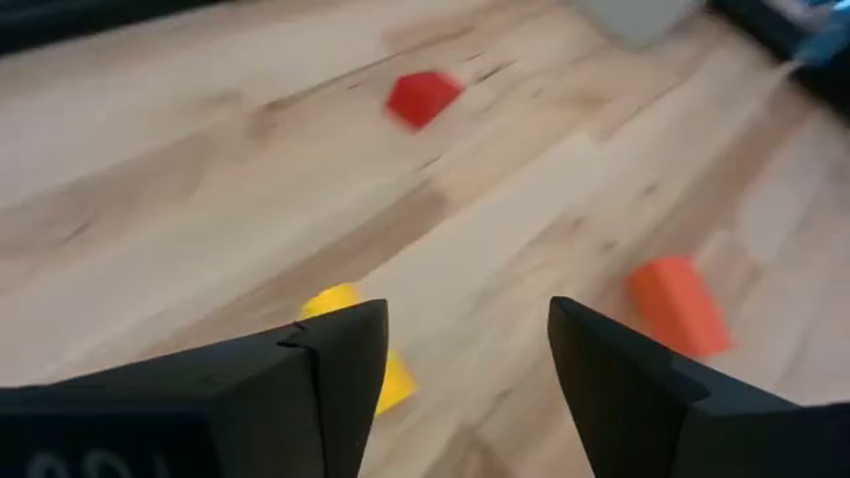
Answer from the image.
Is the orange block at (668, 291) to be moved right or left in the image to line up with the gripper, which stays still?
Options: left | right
left
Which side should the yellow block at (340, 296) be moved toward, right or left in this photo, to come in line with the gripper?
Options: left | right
right
